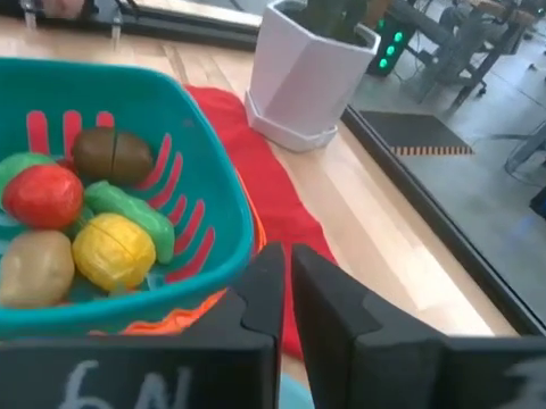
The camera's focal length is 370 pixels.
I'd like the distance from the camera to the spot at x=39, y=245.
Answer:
8.8 inches
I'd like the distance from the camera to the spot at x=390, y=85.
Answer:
142.6 inches
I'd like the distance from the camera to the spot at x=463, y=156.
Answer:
123.4 inches
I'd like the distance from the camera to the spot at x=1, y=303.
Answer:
8.2 inches
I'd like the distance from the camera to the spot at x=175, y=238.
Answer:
11.7 inches
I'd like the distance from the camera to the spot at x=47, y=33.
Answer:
18.6 inches
